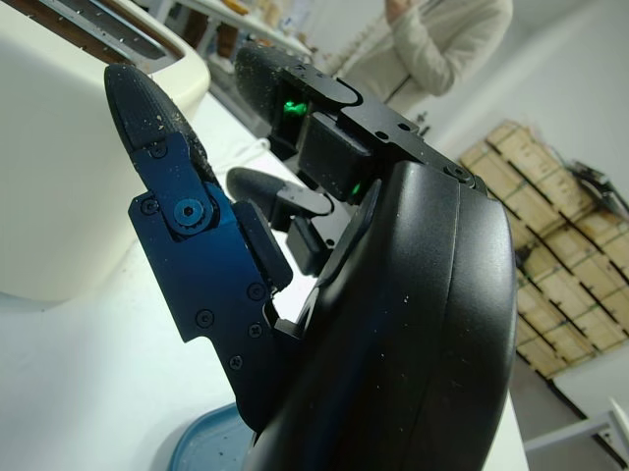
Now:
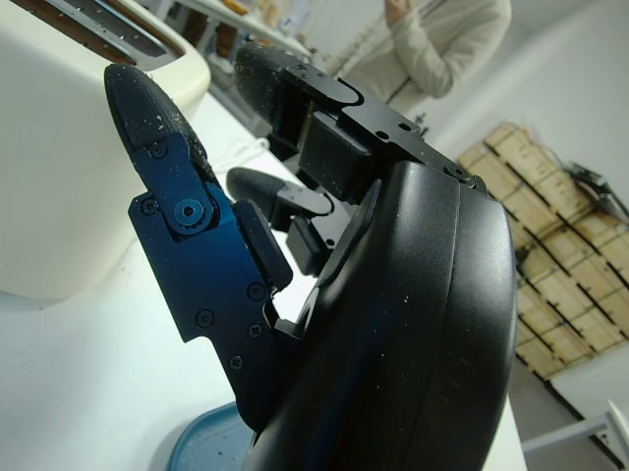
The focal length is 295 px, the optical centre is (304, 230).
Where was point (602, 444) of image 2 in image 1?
[606, 444]
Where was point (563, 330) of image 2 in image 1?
[566, 328]
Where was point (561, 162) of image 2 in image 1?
[564, 160]
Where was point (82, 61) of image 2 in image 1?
[81, 65]
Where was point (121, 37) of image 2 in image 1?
[120, 40]
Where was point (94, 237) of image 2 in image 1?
[95, 239]
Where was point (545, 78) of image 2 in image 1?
[547, 76]
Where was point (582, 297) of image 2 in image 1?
[585, 296]
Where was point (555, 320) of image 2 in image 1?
[558, 319]
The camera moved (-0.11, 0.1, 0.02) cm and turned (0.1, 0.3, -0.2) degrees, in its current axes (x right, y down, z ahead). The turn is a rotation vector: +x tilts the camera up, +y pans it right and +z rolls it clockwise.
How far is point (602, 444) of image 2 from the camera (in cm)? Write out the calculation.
In image 1: (606, 444)
Lens distortion: too large to triangulate
Estimated depth: about 228.8 cm
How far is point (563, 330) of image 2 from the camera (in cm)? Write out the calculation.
In image 1: (566, 328)
Lens distortion: small
With the camera's turn undone = (566, 328) rotated by (-0.1, -0.3, 0.2) degrees = (563, 329)
Parallax in y = 329 - 330 = -1 px, too small to triangulate
Estimated depth: about 238.9 cm
